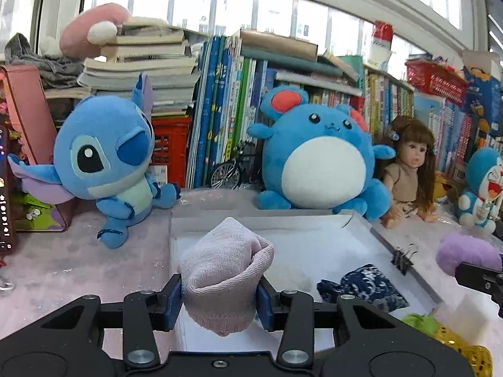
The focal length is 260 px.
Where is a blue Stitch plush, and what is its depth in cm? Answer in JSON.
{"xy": [102, 150], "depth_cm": 25.5}
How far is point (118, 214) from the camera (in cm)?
31.9
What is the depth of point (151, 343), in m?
0.066
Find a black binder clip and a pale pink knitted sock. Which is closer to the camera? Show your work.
Black binder clip: at (402, 258), depth ≈ 28.9 cm
Pale pink knitted sock: at (222, 270), depth ≈ 13.0 cm
Comparison: 13.0 < 28.9
Closer to the camera: pale pink knitted sock
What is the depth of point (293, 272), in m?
0.249
